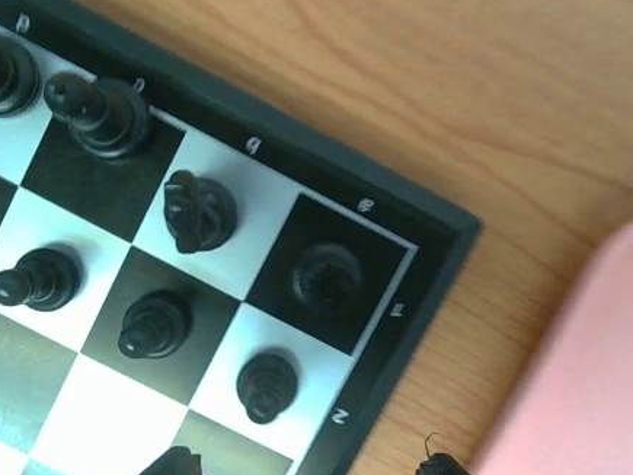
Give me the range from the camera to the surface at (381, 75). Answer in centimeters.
I'd estimate 16.0cm.

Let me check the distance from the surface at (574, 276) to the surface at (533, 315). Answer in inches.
Approximately 0.6in.

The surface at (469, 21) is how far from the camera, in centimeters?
Around 16.0cm.

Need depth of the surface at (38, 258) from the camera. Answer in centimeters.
Looks like 13.6cm.

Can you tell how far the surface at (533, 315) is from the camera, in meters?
It's about 0.162m away.

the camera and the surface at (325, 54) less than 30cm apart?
yes

